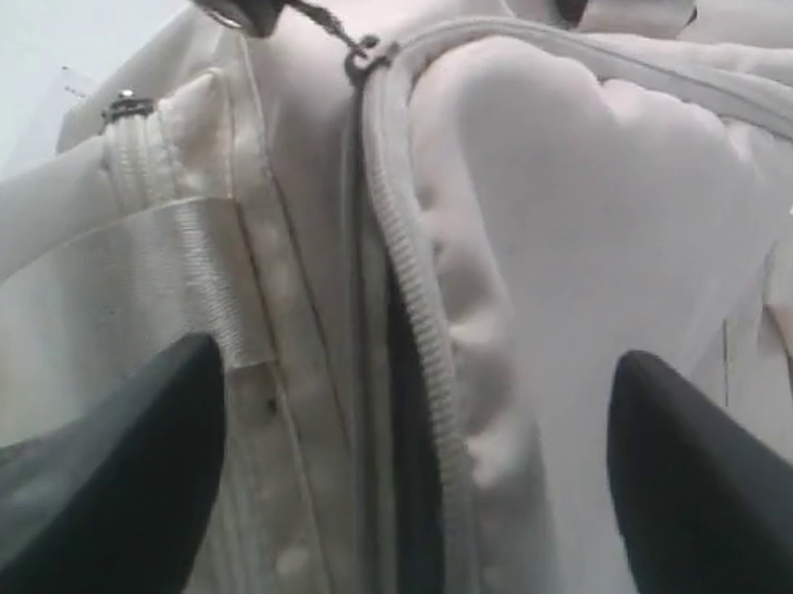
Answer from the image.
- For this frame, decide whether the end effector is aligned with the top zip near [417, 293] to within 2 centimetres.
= yes
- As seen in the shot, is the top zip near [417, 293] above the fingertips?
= yes
